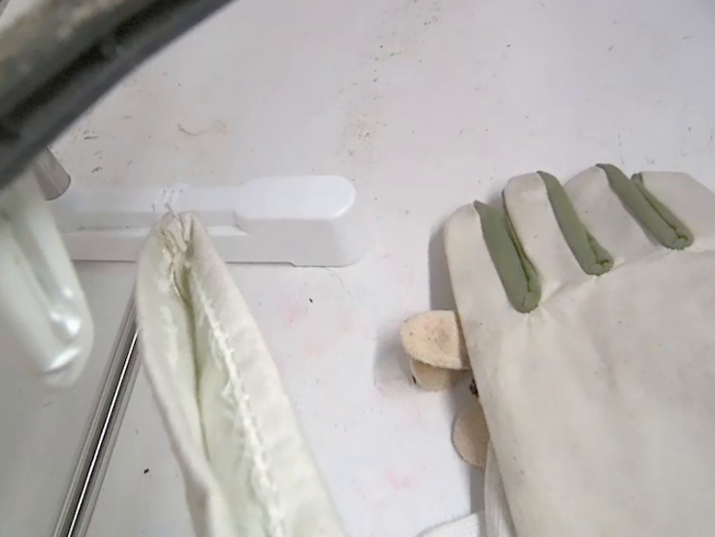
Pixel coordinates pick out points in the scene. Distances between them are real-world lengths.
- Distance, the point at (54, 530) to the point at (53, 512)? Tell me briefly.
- Somewhere around 15 mm.
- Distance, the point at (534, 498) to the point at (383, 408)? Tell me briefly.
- Somewhere around 89 mm.
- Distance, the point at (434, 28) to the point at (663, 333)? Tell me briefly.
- Somewhere around 290 mm.
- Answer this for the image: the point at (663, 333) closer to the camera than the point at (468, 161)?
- yes
